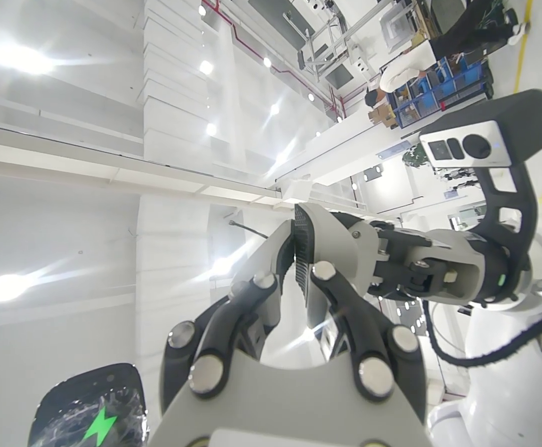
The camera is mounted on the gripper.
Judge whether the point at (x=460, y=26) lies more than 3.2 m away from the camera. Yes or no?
No.

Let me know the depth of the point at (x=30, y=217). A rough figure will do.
About 2.6 m.

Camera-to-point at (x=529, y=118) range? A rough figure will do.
About 0.1 m.

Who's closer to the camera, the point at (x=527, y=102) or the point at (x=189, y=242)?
The point at (x=527, y=102).

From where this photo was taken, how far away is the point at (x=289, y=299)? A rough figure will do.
About 4.9 m.

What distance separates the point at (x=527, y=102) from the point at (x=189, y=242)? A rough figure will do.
About 3.3 m.

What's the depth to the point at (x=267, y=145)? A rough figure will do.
About 5.4 m.

